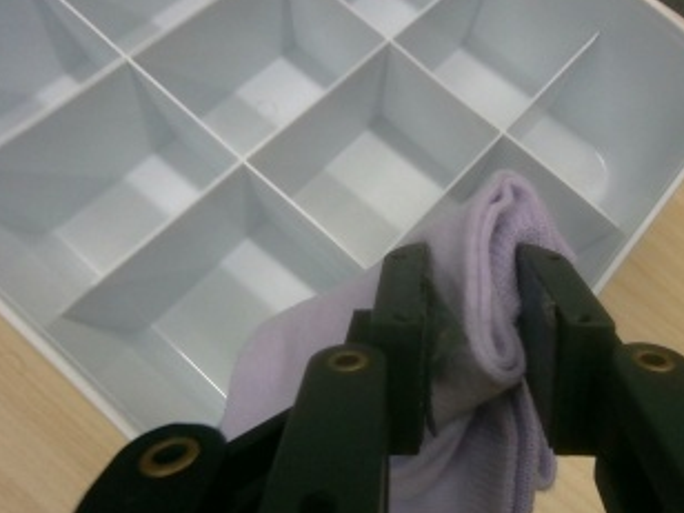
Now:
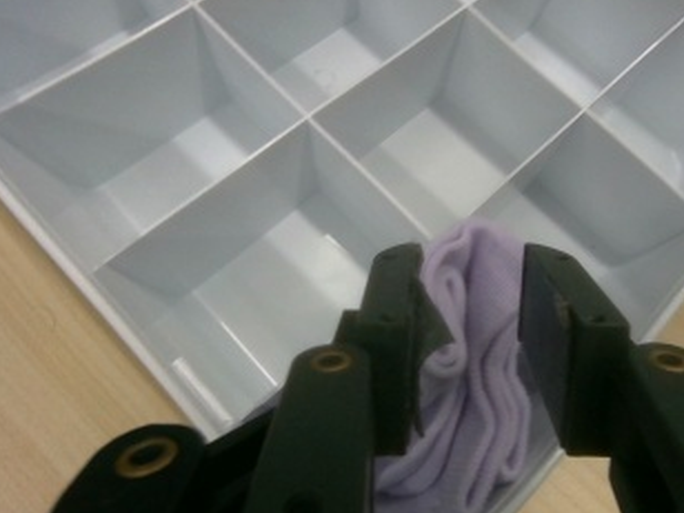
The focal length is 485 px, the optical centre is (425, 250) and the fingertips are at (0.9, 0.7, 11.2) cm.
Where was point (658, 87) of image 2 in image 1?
[581, 97]
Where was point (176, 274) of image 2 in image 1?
[135, 310]
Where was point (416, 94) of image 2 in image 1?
[355, 118]
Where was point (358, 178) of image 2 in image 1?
[294, 211]
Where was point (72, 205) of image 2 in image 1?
[25, 254]
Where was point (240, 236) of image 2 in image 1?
[197, 267]
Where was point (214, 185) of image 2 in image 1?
[170, 222]
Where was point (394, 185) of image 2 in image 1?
[334, 210]
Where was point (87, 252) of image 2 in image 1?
[44, 300]
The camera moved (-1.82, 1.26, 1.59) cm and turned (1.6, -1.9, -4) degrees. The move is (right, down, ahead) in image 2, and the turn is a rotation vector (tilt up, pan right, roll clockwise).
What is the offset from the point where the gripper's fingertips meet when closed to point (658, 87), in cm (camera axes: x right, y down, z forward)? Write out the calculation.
In image 1: (581, 97)
Lens distortion: small
Corrected for the turn = (581, 97) rotated by (-1.6, 1.9, 4) degrees = (608, 122)
Disparity in x = 608 - 658 = -50 px
Pixels from centre = 608 - 425 = 183 px
Depth = (focal length · move right - pixels from centre · move ahead) / disparity = (485 · (-1.82) - 183 · 1.59) / (-50) = (-882.7 - 290.97) / (-50) = -1173.67 / (-50) = 23.5 cm
Right of the camera = (x - centre x) · depth / focal length = (658 - 425) · 23.5 / 485 = 11.3 cm
Down from the camera = (y - centre y) · depth / focal length = (87 - 250) · 23.5 / 485 = -7.9 cm
Offset = (right, down, depth) - fingertips = (11.3, -7.9, 23.5) - (0.9, 0.7, 11.2) = (10.4, -8.6, 12.3) cm
Would the fingertips close on that exact spot? no
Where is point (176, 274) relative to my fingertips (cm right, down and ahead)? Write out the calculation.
In image 1: (135, 310)
Lens distortion: small
Corrected for the turn = (135, 310) rotated by (-1.6, 1.9, 4) degrees = (152, 303)
Disparity in y = 303 - 274 = 29 px
Pixels from centre = 303 - 250 = 53 px
Depth = (focal length · move down - pixels from centre · move ahead) / disparity = (485 · 1.26 - 53 · 1.59) / 29 = (611.1 - 84.27) / 29 = 526.83 / 29 = 18.2 cm
Right of the camera = (x - centre x) · depth / focal length = (176 - 425) · 18.2 / 485 = -9.3 cm
Down from the camera = (y - centre y) · depth / focal length = (274 - 250) · 18.2 / 485 = 0.9 cm
Offset = (right, down, depth) - fingertips = (-9.3, 0.9, 18.2) - (0.9, 0.7, 11.2) = (-10.2, 0.2, 7.0) cm
Would the fingertips close on that exact spot? no
